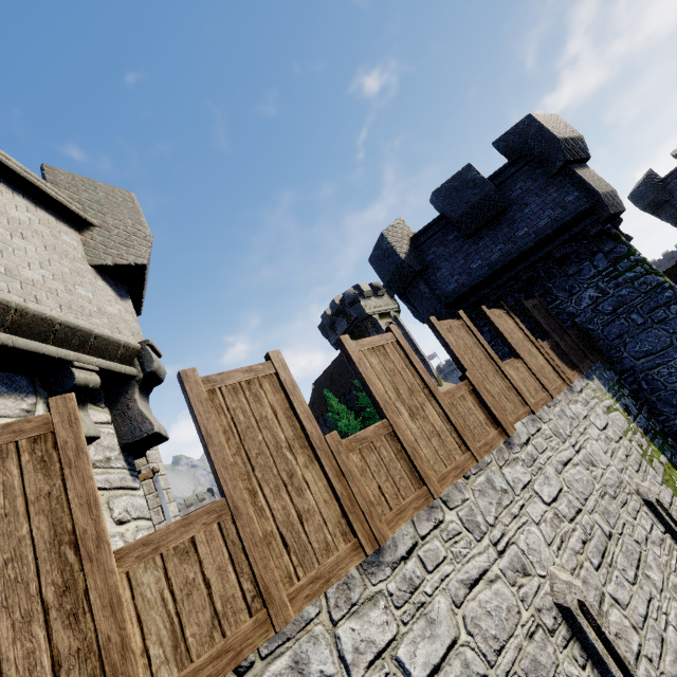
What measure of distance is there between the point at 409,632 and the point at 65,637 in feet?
8.20

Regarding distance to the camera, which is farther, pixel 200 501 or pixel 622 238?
pixel 200 501

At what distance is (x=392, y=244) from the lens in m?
10.8

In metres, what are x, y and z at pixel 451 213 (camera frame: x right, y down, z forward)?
(3.38, -3.76, 10.16)

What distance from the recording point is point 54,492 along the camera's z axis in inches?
90.7

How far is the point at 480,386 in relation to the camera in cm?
533

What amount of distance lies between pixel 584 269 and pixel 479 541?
8.79m

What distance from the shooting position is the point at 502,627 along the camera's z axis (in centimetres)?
330

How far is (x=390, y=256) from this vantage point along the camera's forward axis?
10914 mm

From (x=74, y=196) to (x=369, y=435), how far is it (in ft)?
19.5

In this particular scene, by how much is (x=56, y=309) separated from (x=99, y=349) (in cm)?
67

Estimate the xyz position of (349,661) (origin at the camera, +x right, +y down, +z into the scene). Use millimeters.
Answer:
(84, 2448, 2564)

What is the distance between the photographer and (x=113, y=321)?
4.69 meters

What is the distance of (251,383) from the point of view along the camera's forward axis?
11.5ft

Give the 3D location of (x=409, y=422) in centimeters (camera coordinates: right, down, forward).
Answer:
(90, 106, 426)

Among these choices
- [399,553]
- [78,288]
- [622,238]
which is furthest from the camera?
[622,238]

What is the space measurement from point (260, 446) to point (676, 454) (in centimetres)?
962

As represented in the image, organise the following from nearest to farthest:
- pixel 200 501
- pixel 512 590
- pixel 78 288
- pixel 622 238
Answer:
pixel 512 590, pixel 78 288, pixel 622 238, pixel 200 501

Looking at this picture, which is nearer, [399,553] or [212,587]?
[212,587]

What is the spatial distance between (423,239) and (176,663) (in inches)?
426

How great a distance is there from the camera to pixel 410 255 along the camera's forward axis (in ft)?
35.2

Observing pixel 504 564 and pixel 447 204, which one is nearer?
pixel 504 564

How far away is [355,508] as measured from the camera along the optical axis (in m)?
3.22
